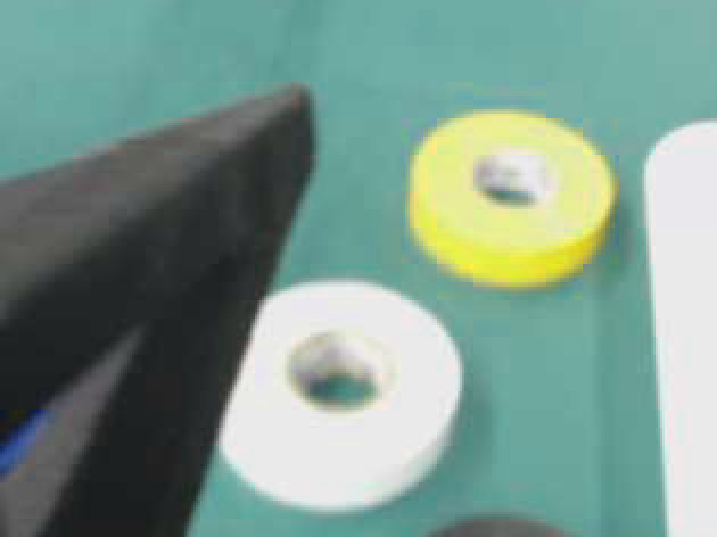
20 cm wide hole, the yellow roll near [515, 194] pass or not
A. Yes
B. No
A.
